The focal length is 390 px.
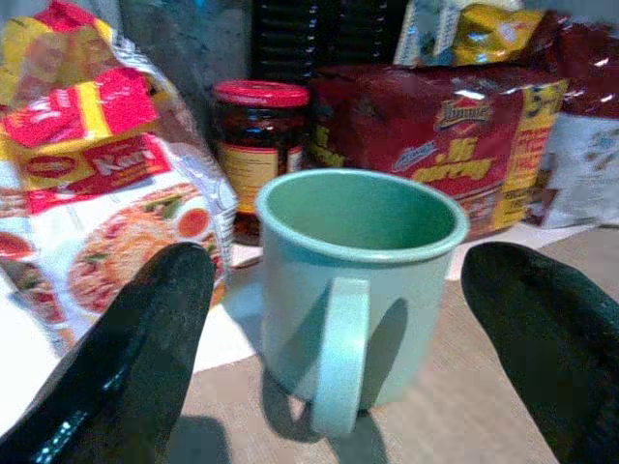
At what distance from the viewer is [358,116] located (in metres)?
0.232

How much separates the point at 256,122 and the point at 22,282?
5.83 inches

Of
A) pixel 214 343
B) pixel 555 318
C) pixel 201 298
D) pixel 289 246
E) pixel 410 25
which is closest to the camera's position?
pixel 555 318

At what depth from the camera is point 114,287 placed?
0.175m

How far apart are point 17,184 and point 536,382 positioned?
175 mm

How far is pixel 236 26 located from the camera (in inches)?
10.63

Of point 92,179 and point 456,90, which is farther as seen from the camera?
point 456,90

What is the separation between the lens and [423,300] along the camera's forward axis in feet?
0.479

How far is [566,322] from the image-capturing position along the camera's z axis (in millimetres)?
67

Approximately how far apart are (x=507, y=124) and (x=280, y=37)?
216 millimetres

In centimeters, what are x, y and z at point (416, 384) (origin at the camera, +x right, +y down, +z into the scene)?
(4.9, 7.2, 18.0)

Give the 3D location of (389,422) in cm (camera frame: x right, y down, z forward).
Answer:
(3.3, 8.0, 16.2)

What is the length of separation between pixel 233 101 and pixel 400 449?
204 mm

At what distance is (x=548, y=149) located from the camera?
0.315m

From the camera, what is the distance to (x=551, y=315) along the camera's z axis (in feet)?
0.230

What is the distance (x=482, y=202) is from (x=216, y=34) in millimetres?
222

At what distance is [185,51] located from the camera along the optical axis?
0.835ft

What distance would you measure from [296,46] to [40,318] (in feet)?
1.023

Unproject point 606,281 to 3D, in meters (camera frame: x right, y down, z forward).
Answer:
(0.203, 0.036, 0.267)

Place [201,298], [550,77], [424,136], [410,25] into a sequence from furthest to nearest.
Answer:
[410,25] > [550,77] > [424,136] > [201,298]

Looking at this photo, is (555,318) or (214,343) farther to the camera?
(214,343)

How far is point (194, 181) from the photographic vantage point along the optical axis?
0.195 m

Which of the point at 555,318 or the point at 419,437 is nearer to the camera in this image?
the point at 555,318
